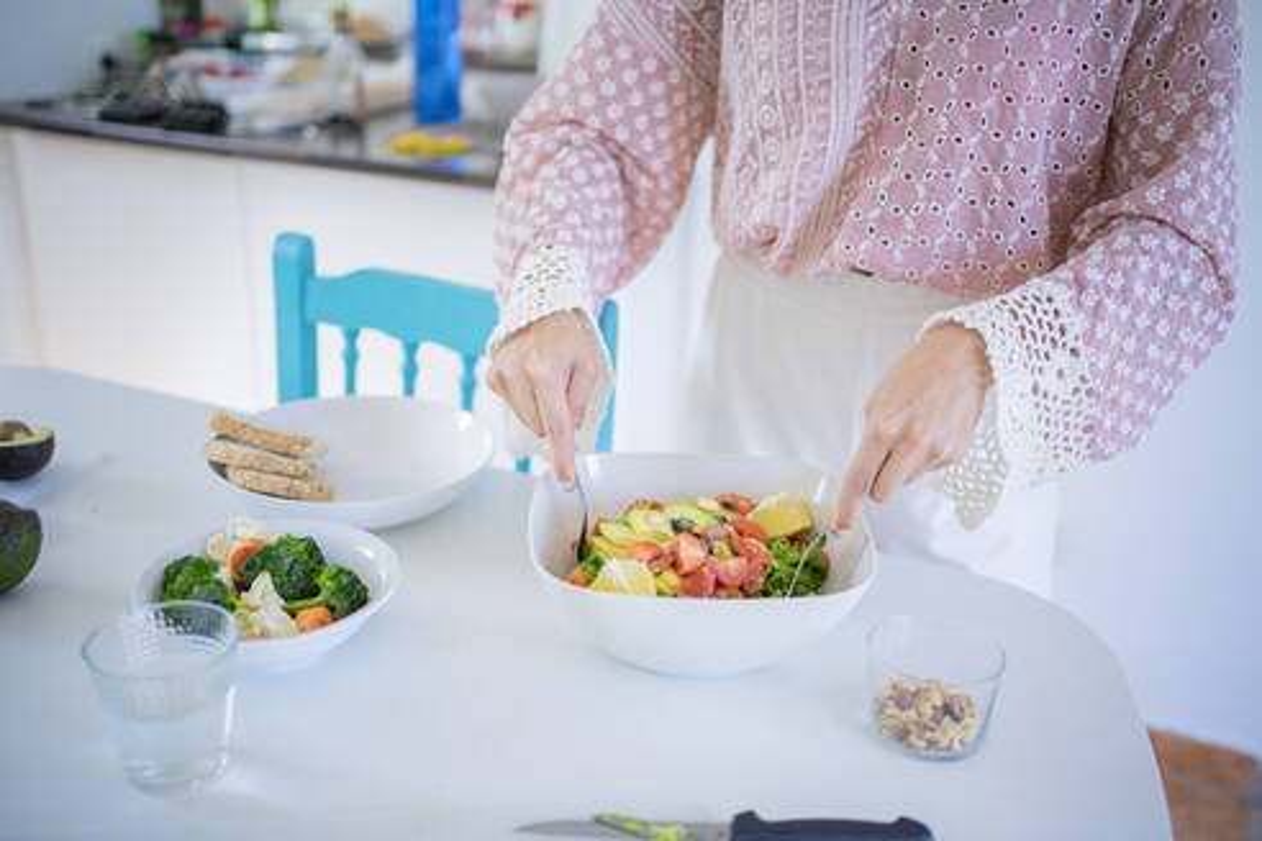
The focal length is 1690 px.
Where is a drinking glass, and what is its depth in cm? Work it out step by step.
Pixel: (168, 691)
Edge pixels: (162, 603), (173, 793)
Size in the image = sqrt((173 - 162)^2 + (793 - 603)^2) = 190 px
Actual size: about 11.0 cm
Distance = focal length * actual size / size in the image = 1690 * 11.0 / 190 = 97.8 cm
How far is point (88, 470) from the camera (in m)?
1.323
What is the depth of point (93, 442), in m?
1.374
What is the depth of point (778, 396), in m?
1.396
